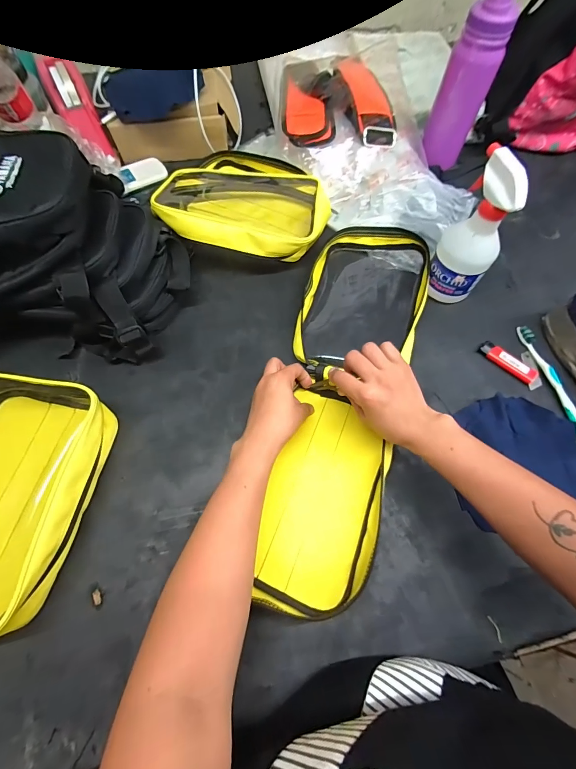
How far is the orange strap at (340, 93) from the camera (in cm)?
60.6
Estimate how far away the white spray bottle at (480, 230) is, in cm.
44.3
